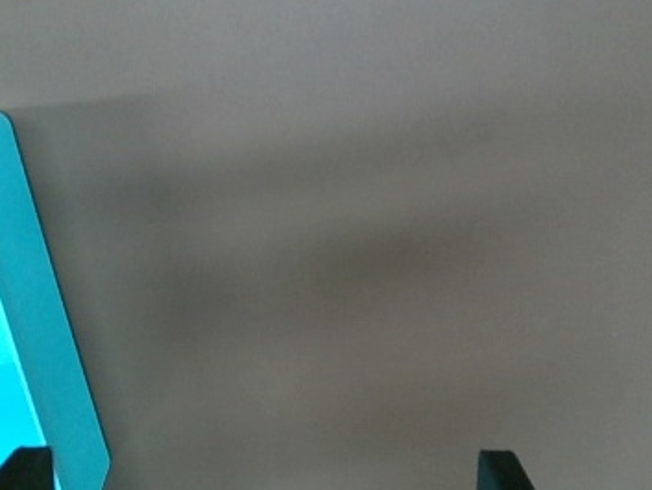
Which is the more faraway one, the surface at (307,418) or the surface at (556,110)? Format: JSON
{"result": "surface at (307,418)"}

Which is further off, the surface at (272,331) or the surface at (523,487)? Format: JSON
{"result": "surface at (272,331)"}

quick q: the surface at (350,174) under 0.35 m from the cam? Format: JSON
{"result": false}

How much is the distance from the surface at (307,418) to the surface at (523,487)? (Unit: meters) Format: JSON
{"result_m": 0.462}

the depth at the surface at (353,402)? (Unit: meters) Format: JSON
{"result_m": 0.581}

